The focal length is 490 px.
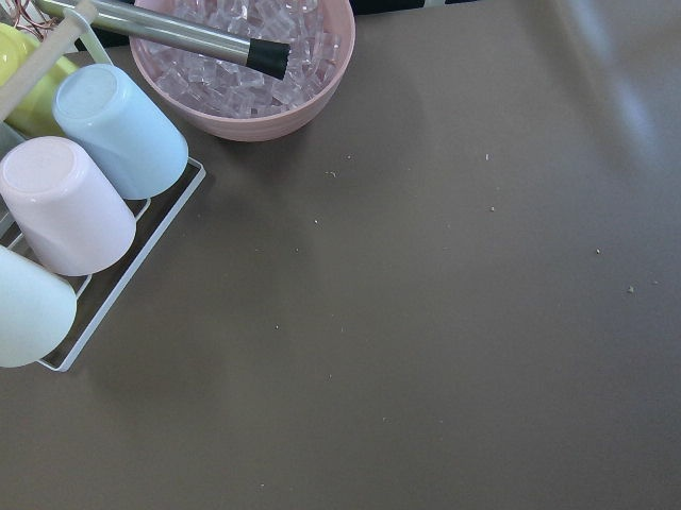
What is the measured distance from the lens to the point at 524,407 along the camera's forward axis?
449 millimetres

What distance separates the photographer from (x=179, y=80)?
470 millimetres

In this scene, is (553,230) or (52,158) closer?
(52,158)

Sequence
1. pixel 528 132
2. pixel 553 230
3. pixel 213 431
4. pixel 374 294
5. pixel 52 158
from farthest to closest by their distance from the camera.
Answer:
pixel 528 132
pixel 553 230
pixel 374 294
pixel 213 431
pixel 52 158

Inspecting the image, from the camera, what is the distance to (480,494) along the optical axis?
16.72 inches

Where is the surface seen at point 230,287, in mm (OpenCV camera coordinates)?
(-104, 28, 464)

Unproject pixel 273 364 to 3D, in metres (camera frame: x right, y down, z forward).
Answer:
(-0.060, 0.097, 0.445)

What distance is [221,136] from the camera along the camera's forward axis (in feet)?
1.547

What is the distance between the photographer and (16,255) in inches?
12.77

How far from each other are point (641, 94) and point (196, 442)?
59.6 cm

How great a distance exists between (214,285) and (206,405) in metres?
0.108

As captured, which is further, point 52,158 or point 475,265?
point 475,265

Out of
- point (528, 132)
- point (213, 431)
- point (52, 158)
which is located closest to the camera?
point (52, 158)

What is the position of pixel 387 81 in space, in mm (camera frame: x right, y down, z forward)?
(51, -195, 544)

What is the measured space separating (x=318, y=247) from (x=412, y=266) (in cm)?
9.3

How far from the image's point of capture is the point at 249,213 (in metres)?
0.487

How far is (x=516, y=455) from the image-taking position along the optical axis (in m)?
0.436

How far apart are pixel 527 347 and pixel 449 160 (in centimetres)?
20.4

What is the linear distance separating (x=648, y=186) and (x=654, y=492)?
303mm

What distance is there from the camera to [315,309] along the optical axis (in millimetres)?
463

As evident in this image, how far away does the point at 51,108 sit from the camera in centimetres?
34.2

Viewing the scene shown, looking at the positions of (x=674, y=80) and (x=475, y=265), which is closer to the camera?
(x=475, y=265)

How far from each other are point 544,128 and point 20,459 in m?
0.592
